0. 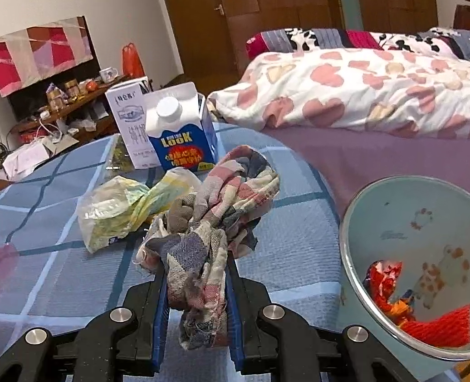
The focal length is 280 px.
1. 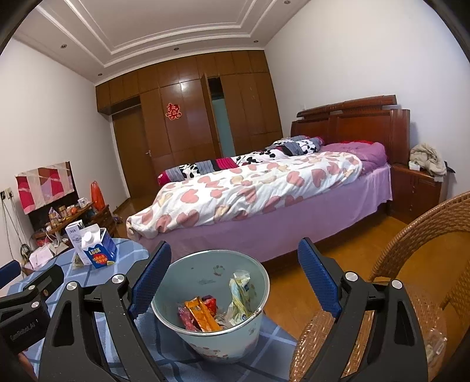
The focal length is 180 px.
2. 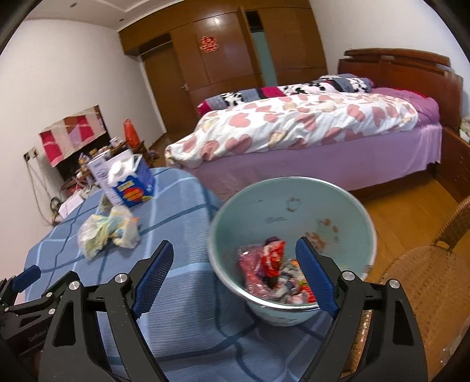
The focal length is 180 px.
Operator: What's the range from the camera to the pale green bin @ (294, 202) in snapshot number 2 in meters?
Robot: 0.320
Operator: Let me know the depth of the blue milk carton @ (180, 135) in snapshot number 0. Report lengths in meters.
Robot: 0.336
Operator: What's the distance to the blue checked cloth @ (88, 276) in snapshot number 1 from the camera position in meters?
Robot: 0.328
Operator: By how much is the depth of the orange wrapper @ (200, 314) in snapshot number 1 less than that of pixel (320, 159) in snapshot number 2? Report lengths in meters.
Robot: 0.422
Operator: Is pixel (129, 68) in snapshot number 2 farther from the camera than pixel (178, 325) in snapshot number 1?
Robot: Yes.
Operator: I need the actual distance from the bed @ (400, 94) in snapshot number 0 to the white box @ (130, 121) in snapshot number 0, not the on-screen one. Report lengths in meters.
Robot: 0.704
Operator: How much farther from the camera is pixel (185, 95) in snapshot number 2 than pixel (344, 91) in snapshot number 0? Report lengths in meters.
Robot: 2.647
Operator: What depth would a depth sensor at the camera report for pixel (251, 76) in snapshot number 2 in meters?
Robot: 2.719
